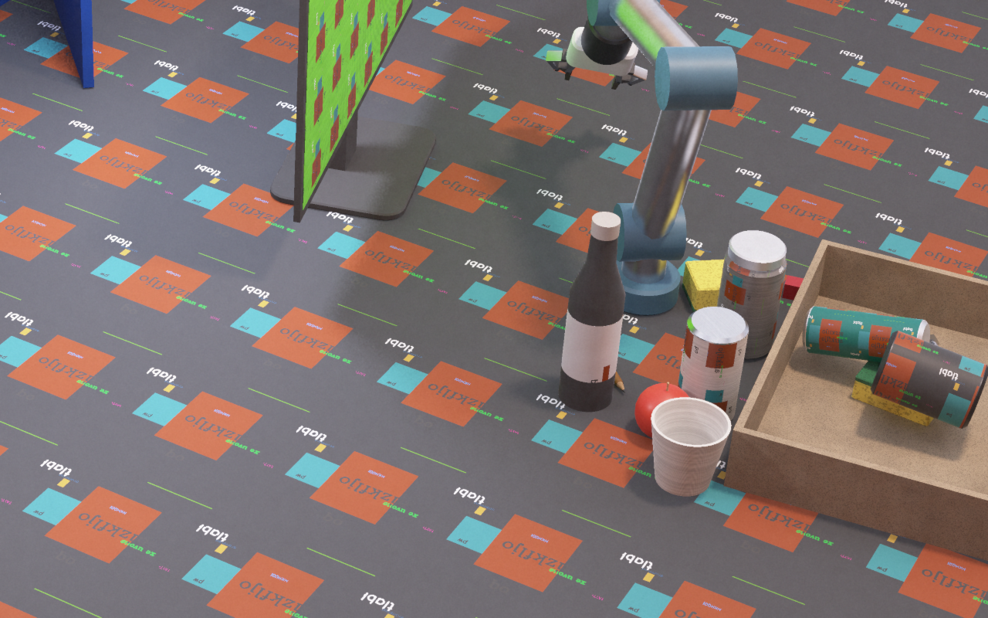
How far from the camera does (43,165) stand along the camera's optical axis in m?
2.851

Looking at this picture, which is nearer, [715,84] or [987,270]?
[715,84]

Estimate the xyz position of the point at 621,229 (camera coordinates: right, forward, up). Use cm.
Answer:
(14.6, 263.6, 9.1)

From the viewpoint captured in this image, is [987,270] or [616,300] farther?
[987,270]

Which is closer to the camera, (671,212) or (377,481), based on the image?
(377,481)

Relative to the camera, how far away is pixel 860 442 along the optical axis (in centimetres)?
250.8

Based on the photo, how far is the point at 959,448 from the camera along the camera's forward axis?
2.512 m

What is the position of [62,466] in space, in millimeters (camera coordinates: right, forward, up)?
(-445, 2380, -162)

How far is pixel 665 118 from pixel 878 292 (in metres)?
0.401

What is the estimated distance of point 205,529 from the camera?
2316 millimetres

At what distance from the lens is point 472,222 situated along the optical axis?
2816 millimetres

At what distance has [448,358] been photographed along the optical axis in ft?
8.474

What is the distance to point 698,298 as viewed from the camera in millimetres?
2675

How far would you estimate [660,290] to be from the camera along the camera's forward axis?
8.740 feet

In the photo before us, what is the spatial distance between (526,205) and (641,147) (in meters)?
0.219

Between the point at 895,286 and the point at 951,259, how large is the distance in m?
0.167

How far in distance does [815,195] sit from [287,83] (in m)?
0.712

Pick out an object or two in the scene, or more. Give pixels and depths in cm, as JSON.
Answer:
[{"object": "monitor", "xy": [333, 123], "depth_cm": 270.2}, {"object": "can", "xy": [856, 332], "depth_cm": 255.7}]
